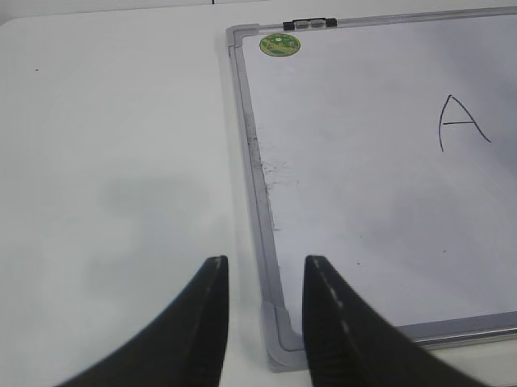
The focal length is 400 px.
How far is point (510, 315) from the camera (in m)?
0.307
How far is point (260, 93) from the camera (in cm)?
47.6
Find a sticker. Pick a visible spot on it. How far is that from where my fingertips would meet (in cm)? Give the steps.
Where the fingertips would meet: at (267, 297), depth: about 12.0 cm
Sticker: at (277, 44), depth: about 53.6 cm
Forward = object depth - fingertip depth = 53.6 - 12.0 = 41.6 cm
Right of the fingertips: about 2.3 cm
Down from the fingertips: about -21.8 cm
Total distance = sqrt(forward^2 + right^2 + down^2) = sqrt(41.6^2 + 2.3^2 + (-21.8)^2) = 47.0 cm
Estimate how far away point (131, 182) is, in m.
0.397
